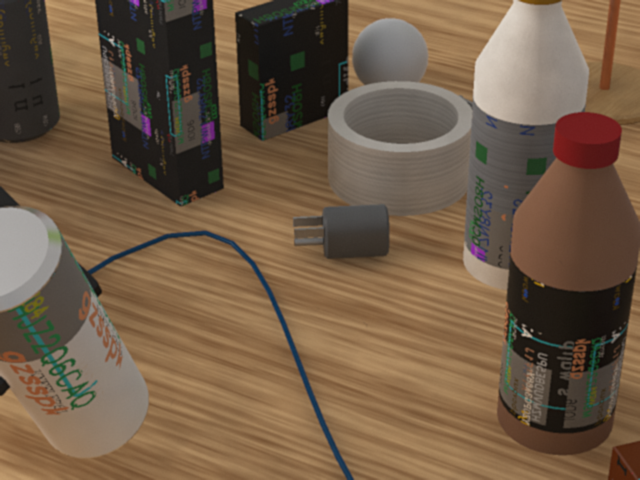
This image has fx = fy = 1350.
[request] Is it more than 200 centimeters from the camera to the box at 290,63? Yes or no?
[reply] no
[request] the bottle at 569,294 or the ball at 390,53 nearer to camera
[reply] the bottle
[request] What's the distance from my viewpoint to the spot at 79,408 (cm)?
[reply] 59.4 centimeters
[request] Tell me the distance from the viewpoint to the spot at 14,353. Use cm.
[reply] 55.3 centimeters
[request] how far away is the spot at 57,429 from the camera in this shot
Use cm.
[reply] 60.8 centimeters
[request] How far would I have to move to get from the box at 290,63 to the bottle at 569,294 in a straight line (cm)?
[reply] 36.8 centimeters
